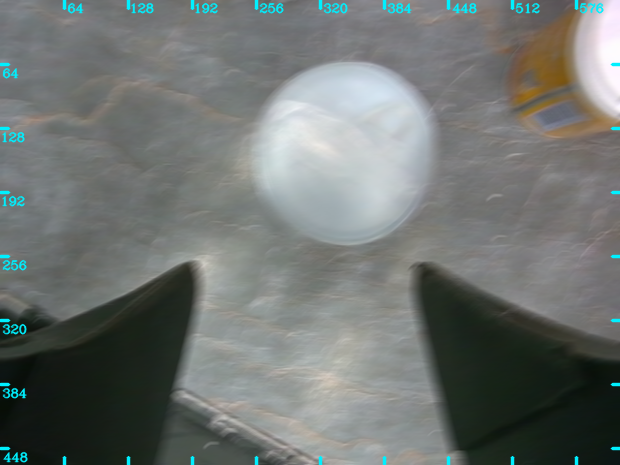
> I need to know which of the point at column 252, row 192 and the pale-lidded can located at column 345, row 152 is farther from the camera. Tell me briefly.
Looks like the point at column 252, row 192.
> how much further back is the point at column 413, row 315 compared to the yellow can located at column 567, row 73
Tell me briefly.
by 8.0 centimetres
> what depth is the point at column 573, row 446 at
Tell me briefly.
Roughly 6.5 centimetres.
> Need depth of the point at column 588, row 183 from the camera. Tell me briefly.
23.1 centimetres from the camera.
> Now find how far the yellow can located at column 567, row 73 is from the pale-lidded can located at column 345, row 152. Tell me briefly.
11.0 centimetres
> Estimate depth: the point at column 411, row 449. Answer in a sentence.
The camera is 26.0 centimetres from the point at column 411, row 449.
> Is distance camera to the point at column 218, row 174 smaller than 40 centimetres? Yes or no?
Yes.
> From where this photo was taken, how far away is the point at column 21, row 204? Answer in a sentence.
It's roughly 25.5 centimetres from the lens.
